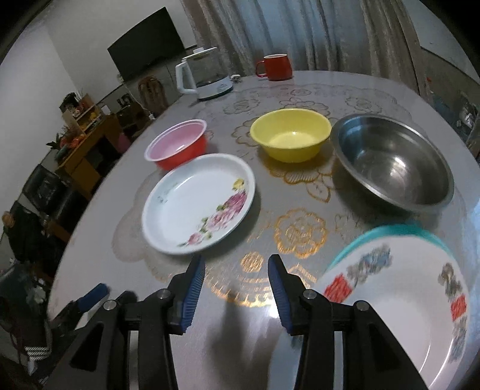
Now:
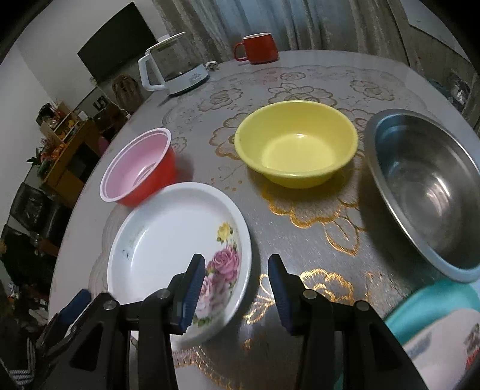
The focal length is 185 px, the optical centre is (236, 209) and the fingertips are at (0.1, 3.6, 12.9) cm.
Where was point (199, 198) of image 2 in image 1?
[223, 164]
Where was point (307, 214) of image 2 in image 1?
[295, 177]
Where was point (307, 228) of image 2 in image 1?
[293, 185]
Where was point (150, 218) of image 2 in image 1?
[183, 177]
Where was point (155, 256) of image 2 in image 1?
[184, 202]
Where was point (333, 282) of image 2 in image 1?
[310, 217]
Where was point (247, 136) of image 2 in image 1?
[259, 129]
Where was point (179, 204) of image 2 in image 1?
[208, 168]
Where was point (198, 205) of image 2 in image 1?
[221, 169]
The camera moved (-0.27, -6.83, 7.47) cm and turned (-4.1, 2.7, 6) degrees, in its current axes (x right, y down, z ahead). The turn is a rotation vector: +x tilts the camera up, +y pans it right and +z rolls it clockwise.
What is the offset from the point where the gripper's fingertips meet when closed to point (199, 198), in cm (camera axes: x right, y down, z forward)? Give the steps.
In image 1: (223, 164)
Lens distortion: small
Without the rotation = (223, 164) rotated by (4.1, -2.7, -6) degrees = (208, 152)
Shift in y = 152 − 198 = -46 px
Pixels from centre = 152 − 209 = -57 px
Depth = (focal length × move down − pixels from centre × move ahead) / shift = (185 × (-6.83) − (-57) × 7.47) / (-46) = (-1263.55 − (-425.79)) / (-46) = -837.76 / (-46) = 18.2 cm
Right of the camera = (x − centre x) × depth / focal length = (199 − 236) × 18.2 / 185 = -3.6 cm
Down from the camera = (y − centre y) × depth / focal length = (198 − 209) × 18.2 / 185 = -1.1 cm
From the fingertips = (right, down, depth) − fingertips = (-3.6, -1.1, 18.2) − (0.1, 3.6, 12.9) = (-3.7, -4.7, 5.3) cm
Between the fingers? no
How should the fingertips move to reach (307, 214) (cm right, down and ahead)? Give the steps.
In image 1: (295, 177)
Lens distortion: small
Without the rotation = (295, 177) rotated by (4.1, -2.7, -6) degrees = (282, 158)
Shift in y = 158 − 214 = -56 px
Pixels from centre = 158 − 209 = -51 px
Depth = (focal length × move down − pixels from centre × move ahead) / shift = (185 × (-6.83) − (-51) × 7.47) / (-56) = (-1263.55 − (-380.97)) / (-56) = -882.58 / (-56) = 15.8 cm
Right of the camera ≈ 6.4 cm
Down from the camera ≈ 0.5 cm
From the fingertips = (right, down, depth) − fingertips = (6.4, 0.5, 15.8) − (0.1, 3.6, 12.9) = (6.3, -3.1, 2.9) cm
Between the fingers? no
